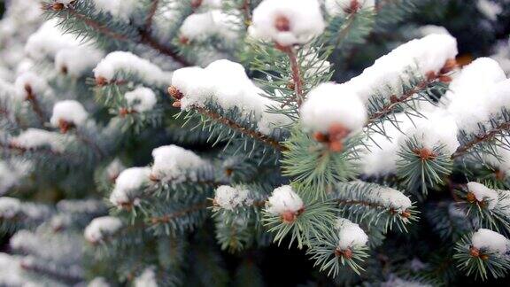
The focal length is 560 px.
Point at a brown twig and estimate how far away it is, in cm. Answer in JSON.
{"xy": [125, 38], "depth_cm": 55.5}
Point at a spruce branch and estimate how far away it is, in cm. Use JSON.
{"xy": [240, 127], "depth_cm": 41.9}
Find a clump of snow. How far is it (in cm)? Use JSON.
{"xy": [227, 92], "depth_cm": 40.5}
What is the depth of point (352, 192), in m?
0.45
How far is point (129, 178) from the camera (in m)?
0.52
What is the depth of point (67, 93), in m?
0.66
